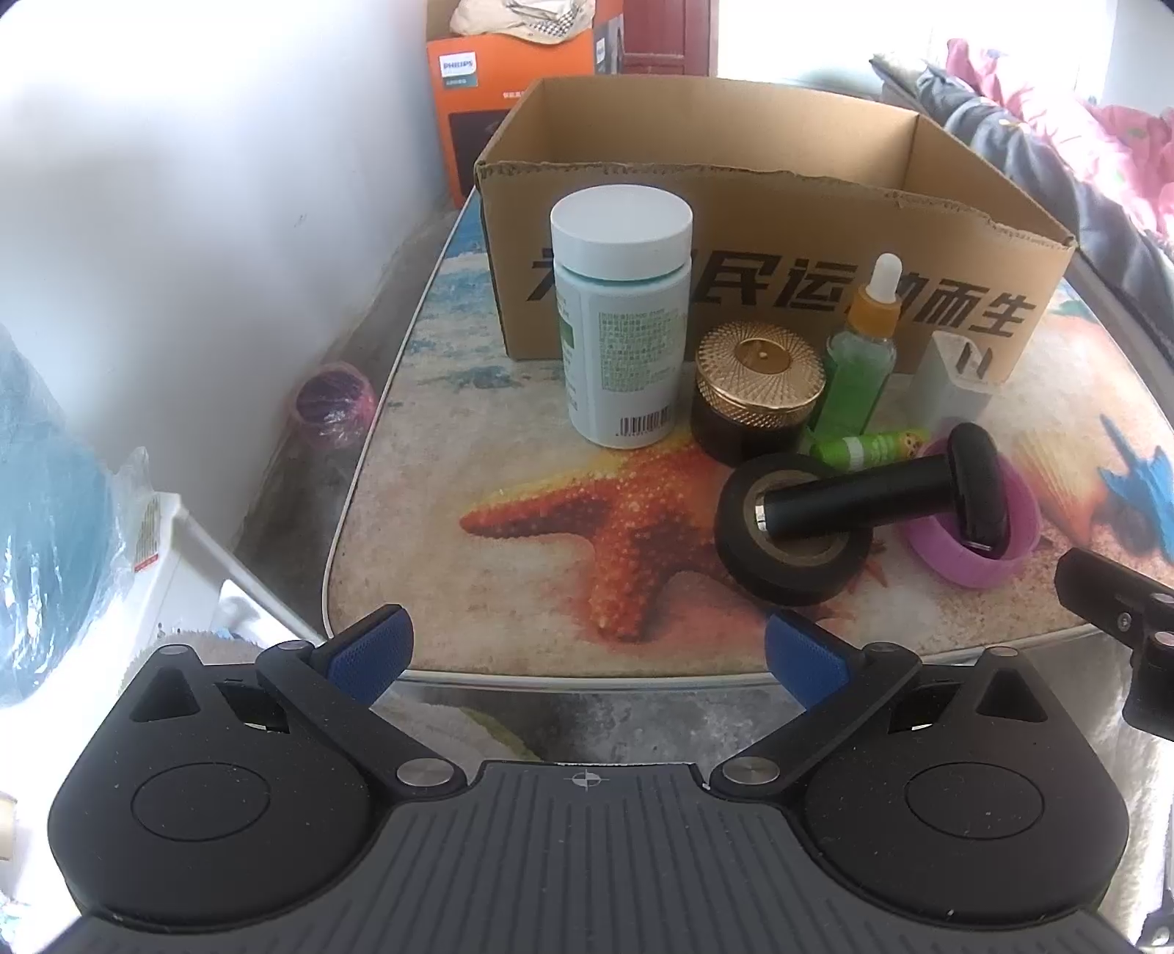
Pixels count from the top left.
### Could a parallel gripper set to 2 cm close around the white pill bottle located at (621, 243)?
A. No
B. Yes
A. No

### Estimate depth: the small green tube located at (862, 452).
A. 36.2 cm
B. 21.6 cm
B. 21.6 cm

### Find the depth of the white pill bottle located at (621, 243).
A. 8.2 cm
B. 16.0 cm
B. 16.0 cm

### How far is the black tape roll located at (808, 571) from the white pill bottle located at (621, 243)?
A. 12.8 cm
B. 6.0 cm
A. 12.8 cm

